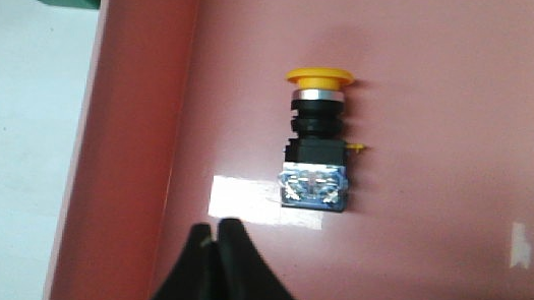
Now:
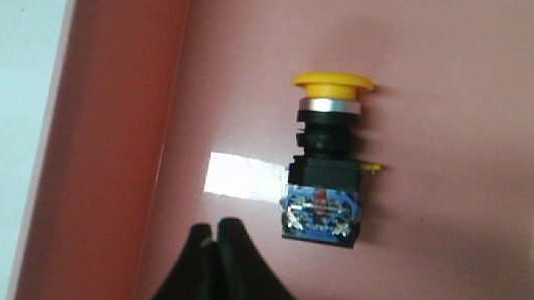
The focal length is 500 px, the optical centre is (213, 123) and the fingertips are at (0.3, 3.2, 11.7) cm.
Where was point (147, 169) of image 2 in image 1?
[163, 163]
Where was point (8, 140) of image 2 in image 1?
[40, 141]
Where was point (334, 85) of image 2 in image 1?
[320, 78]
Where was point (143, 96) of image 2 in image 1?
[159, 98]
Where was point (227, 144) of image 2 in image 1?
[231, 137]
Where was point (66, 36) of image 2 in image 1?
[100, 41]
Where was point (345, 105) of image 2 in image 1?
[330, 94]
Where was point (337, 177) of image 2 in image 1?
[326, 154]
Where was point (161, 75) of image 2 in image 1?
[173, 81]
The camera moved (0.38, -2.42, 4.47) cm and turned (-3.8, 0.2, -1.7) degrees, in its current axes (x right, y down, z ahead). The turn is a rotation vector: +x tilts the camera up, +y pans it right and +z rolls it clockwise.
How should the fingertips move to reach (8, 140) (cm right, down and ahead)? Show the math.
Match in image 1: (40, 141)
Lens distortion: small
Corrected for the turn = (40, 141) rotated by (3.8, -0.2, 1.7) degrees = (38, 103)
Shift in y = 103 - 140 = -37 px
Pixels from centre = 103 - 123 = -20 px
Depth = (focal length × move down - pixels from centre × move ahead) / shift = (500 × (-2.42) - (-20) × 4.47) / (-37) = (-1210 - (-89.4)) / (-37) = -1120.6 / (-37) = 30.3 cm
Right of the camera = (x - centre x) × depth / focal length = (8 - 213) × 30.3 / 500 = -12.4 cm
Down from the camera = (y - centre y) × depth / focal length = (140 - 123) × 30.3 / 500 = 1.0 cm
From the fingertips = (right, down, depth) - fingertips = (-12.4, 1.0, 30.3) - (0.3, 3.2, 11.7) = (-12.7, -2.2, 18.6) cm
Between the fingers? no
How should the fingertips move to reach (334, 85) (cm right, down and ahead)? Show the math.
Match in image 1: (320, 78)
Lens distortion: small
Corrected for the turn = (320, 78) rotated by (3.8, -0.2, 1.7) degrees = (321, 48)
Shift in y = 48 - 85 = -37 px
Pixels from centre = 48 - 123 = -75 px
Depth = (focal length × move down - pixels from centre × move ahead) / shift = (500 × (-2.42) - (-75) × 4.47) / (-37) = (-1210 - (-335.25)) / (-37) = -874.75 / (-37) = 23.6 cm
Right of the camera = (x - centre x) × depth / focal length = (334 - 213) × 23.6 / 500 = 5.7 cm
Down from the camera = (y - centre y) × depth / focal length = (85 - 123) × 23.6 / 500 = -1.8 cm
From the fingertips = (right, down, depth) - fingertips = (5.7, -1.8, 23.6) - (0.3, 3.2, 11.7) = (5.4, -5.0, 11.9) cm
Between the fingers? no
